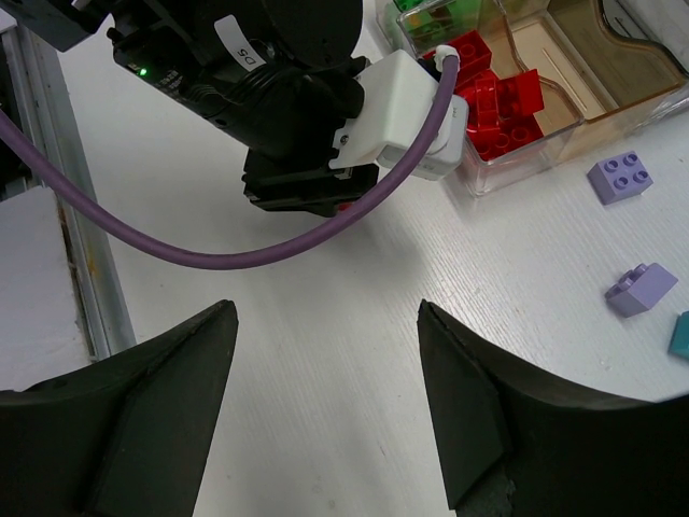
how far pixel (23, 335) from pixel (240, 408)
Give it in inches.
roughly 8.4 in
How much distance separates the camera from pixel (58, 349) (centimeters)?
36.4 cm or so.
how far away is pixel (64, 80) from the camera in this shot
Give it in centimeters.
The depth is 46.8 cm.
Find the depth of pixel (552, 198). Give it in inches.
Estimated at 14.0 in.
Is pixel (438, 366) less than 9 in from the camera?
yes
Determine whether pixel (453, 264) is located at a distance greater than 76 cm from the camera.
no
